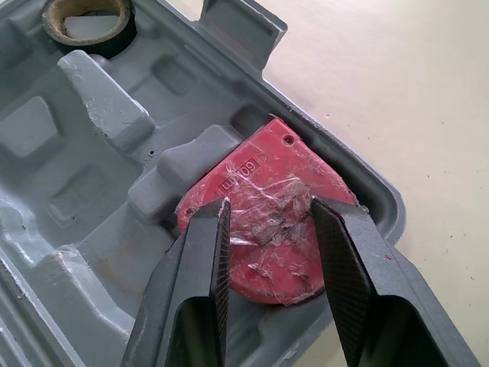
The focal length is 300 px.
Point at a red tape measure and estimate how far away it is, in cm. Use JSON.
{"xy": [275, 167], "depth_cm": 10.9}
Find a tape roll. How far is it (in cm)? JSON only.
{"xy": [83, 20], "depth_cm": 14.9}
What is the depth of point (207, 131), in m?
0.120
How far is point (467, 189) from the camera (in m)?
0.122
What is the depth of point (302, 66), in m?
0.143
